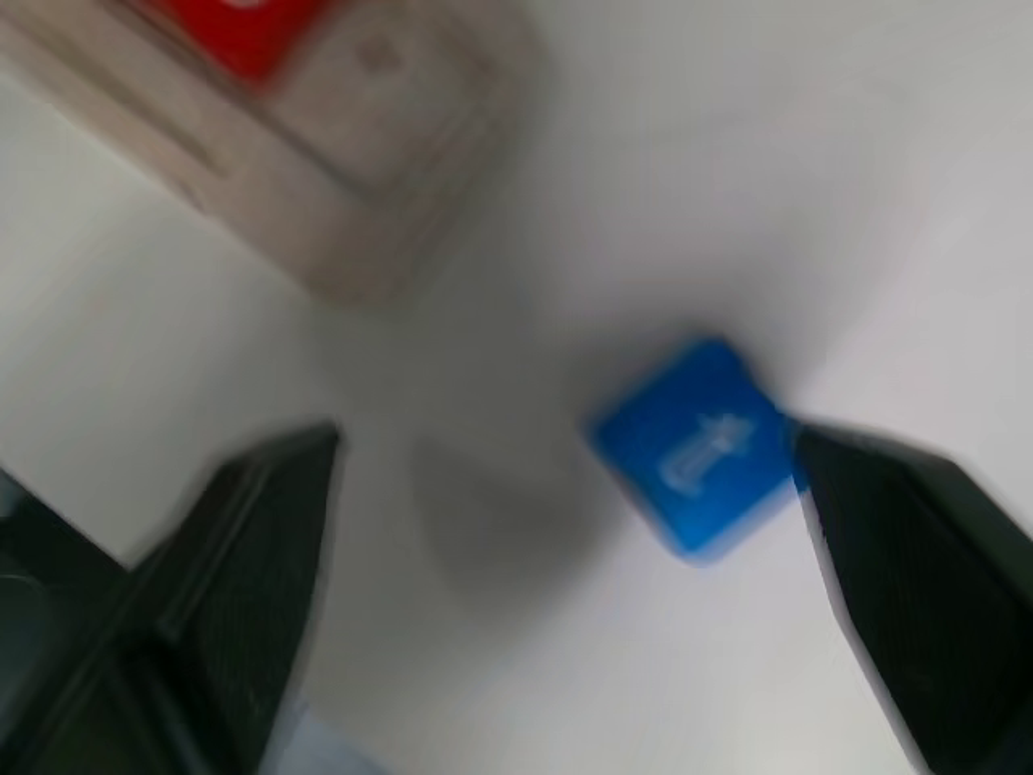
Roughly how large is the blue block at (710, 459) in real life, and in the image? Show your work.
Real span ≈ 2.9 cm
Edge pixels: (649, 380), (751, 511)
Apparent span = √((751 − 649)² + (511 − 380)²) = 166 px
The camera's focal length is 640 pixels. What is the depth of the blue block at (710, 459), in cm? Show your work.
Distance = focal length × real span / apparent span = 640 × 2.9 / 166 = 11.2 cm
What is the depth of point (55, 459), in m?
0.12
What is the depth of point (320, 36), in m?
0.12
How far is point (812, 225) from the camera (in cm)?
12.8
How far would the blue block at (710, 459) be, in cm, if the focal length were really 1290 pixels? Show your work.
Distance = focal length × real span / apparent span = 1290 × 2.9 / 166 = 22.5 cm
